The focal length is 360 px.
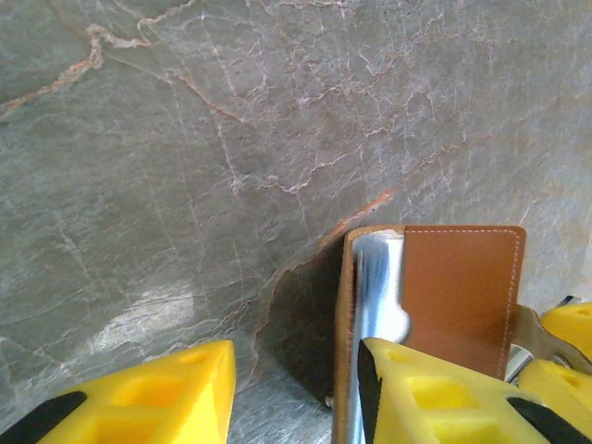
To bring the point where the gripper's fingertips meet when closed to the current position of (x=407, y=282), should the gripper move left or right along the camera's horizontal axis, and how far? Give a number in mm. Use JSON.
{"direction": "right", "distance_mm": 51}

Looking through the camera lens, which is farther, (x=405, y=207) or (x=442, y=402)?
(x=405, y=207)

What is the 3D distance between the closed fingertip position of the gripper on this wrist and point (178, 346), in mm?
46

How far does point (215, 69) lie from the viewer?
10.7cm

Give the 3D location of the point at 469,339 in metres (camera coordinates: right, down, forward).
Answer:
(0.084, 0.055, 0.170)

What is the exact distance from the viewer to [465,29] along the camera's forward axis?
0.191m

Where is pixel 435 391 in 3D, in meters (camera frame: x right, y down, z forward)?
(0.028, 0.033, 0.070)

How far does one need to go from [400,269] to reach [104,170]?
122mm

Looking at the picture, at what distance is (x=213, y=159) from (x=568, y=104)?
1.213ft

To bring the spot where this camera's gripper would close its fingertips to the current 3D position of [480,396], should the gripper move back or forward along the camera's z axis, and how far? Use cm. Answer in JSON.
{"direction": "back", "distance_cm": 3.1}

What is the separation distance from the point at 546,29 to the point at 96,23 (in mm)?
306

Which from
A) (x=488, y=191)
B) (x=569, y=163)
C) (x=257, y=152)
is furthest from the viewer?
(x=569, y=163)

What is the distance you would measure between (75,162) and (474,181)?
0.754ft

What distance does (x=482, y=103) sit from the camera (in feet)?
0.726

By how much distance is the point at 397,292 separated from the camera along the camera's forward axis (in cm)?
16.2

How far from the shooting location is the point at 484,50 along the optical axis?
8.23 inches

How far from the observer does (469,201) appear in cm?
23.9

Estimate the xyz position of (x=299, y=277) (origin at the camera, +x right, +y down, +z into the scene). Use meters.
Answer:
(0.003, 0.022, 0.149)

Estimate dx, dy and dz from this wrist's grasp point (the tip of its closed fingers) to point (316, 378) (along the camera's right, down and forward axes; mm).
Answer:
(11, 39, 78)

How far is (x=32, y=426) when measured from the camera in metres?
0.056

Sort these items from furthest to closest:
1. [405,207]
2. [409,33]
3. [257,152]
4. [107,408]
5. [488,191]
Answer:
[488,191] → [405,207] → [409,33] → [257,152] → [107,408]

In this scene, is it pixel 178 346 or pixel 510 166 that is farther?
pixel 510 166

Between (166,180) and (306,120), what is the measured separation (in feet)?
0.185

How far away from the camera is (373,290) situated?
0.149 meters

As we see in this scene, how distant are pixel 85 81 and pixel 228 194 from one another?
1.96 inches

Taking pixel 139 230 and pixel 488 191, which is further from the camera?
pixel 488 191

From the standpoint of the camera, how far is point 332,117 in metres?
0.142
